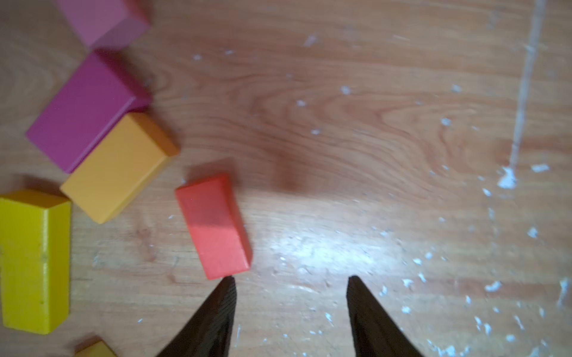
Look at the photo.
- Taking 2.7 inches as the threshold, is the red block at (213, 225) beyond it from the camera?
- Yes.
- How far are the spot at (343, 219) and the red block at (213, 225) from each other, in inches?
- About 3.3 inches.
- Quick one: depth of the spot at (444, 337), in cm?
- The spot at (444, 337) sits about 15.4 centimeters away.
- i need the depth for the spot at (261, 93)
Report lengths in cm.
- Somewhere near 11.7 centimeters.
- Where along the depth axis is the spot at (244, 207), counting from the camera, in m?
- I'd estimate 0.132 meters.
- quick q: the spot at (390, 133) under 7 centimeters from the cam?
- No.
